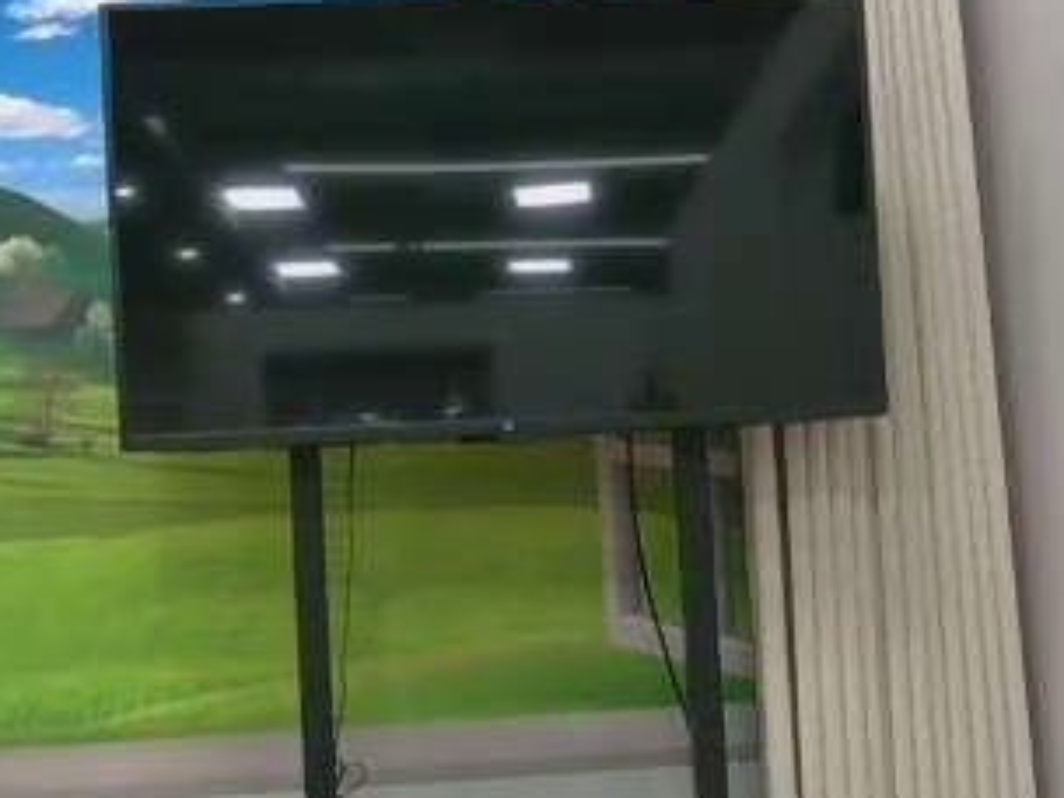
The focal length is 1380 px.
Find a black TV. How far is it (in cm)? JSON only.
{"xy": [491, 208], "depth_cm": 170.8}
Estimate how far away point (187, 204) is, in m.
1.692
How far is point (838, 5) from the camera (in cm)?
171.9
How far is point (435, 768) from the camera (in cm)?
193.9
